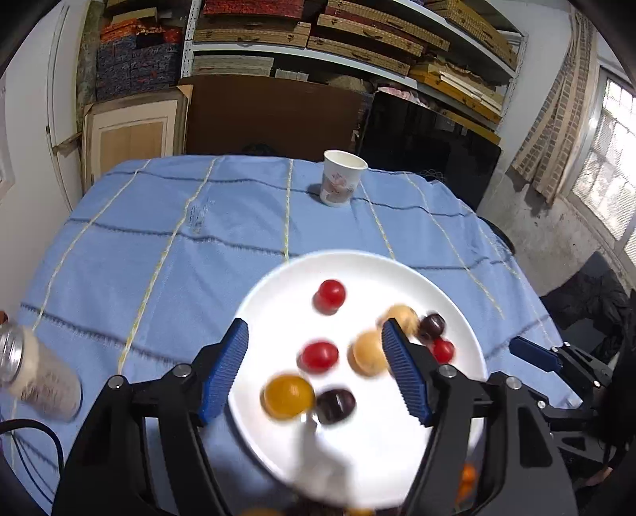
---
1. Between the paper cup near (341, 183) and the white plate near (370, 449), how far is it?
359 mm.
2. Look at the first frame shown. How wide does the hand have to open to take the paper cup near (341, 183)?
62 mm.
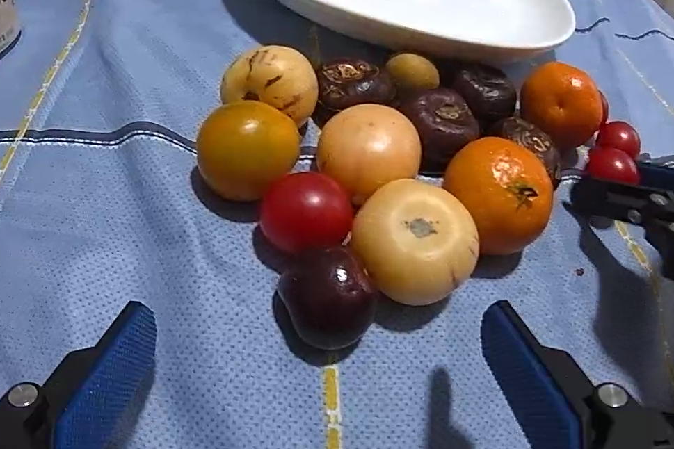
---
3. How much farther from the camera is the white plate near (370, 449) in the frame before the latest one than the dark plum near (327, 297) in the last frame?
33 mm.
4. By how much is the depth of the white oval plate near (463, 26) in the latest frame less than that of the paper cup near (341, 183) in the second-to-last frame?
112 mm.
